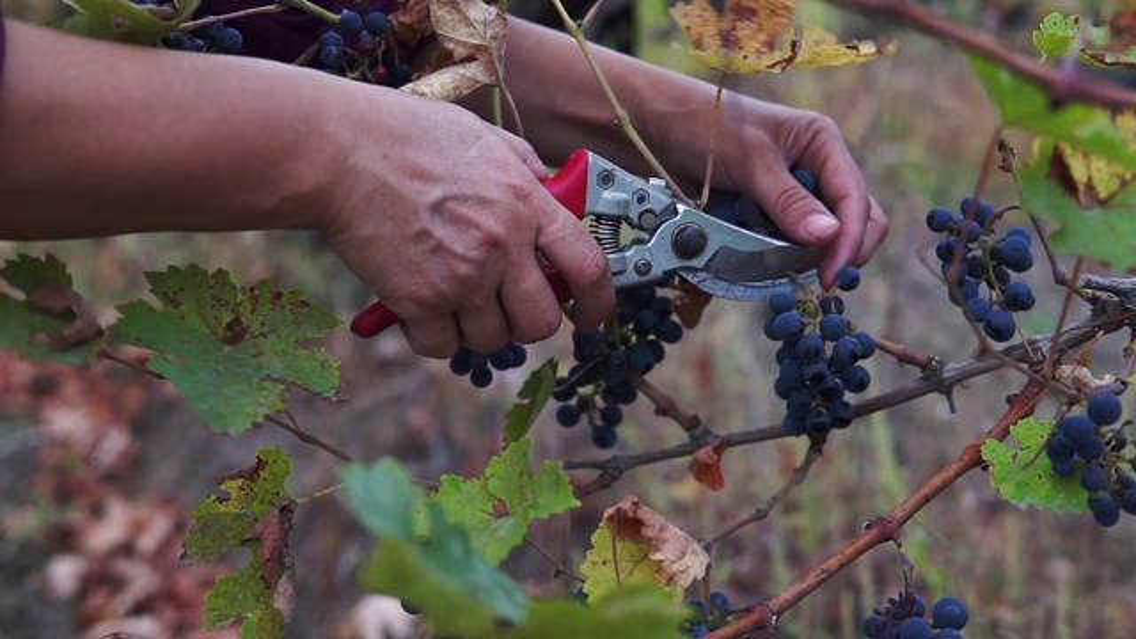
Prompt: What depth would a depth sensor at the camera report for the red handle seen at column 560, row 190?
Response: 87.4 centimeters

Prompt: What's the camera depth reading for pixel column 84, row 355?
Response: 76.1 centimeters

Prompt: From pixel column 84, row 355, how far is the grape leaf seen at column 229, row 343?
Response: 6.5 centimeters

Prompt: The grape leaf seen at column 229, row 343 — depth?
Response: 80.3 centimeters

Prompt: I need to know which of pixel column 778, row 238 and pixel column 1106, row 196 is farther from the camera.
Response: Pixel column 778, row 238

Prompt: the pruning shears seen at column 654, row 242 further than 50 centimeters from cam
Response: Yes

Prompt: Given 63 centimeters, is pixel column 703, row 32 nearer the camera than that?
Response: No

